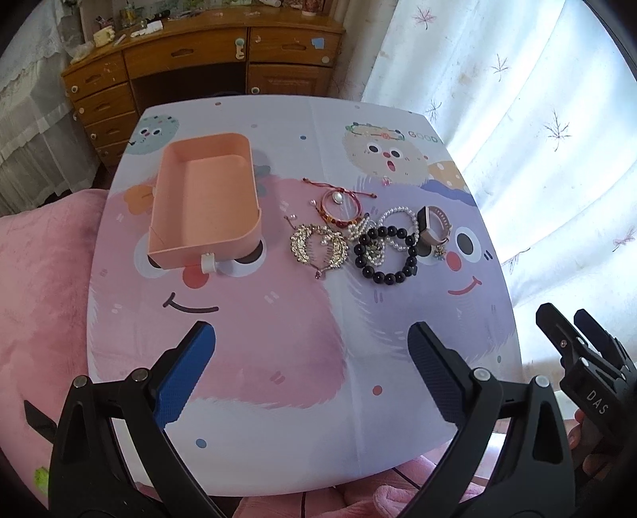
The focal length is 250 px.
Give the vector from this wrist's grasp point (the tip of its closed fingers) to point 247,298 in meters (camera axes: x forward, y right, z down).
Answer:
(0.139, -0.075, 0.021)

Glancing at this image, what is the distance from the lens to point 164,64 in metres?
0.599

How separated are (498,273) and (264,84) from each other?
3.279 ft

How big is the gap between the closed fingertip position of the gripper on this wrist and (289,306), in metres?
0.149

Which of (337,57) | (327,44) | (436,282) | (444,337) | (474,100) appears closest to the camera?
(444,337)

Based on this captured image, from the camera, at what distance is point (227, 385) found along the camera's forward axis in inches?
8.84

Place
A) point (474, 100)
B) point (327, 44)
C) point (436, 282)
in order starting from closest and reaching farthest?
1. point (436, 282)
2. point (474, 100)
3. point (327, 44)

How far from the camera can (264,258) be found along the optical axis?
0.959 ft

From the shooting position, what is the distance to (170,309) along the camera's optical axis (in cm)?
24.5

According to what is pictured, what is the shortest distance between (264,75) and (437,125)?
2.252 feet

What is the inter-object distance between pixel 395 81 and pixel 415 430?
0.766 metres

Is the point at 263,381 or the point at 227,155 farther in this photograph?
the point at 227,155

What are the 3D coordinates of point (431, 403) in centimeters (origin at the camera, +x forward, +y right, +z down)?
(24.8, 15.7, 20.4)

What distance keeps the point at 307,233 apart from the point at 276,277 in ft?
0.230

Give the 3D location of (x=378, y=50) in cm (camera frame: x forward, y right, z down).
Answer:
(49.7, 18.2, -55.3)

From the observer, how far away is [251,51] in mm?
661

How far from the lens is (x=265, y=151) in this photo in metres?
0.365

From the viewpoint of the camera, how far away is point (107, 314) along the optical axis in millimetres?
221

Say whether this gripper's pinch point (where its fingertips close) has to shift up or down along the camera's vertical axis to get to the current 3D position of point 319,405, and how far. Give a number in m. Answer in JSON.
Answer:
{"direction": "down", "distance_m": 0.139}

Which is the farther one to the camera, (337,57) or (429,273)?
(337,57)

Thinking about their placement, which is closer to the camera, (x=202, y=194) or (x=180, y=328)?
(x=180, y=328)

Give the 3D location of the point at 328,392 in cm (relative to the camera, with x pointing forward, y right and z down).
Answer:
(24.0, 1.8, 16.0)

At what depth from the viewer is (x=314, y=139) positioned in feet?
1.298

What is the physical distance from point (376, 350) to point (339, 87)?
0.927 metres

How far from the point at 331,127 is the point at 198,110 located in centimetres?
26.4

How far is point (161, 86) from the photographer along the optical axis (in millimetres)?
689

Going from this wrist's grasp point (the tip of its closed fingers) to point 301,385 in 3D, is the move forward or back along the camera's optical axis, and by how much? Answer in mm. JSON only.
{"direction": "forward", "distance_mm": 108}
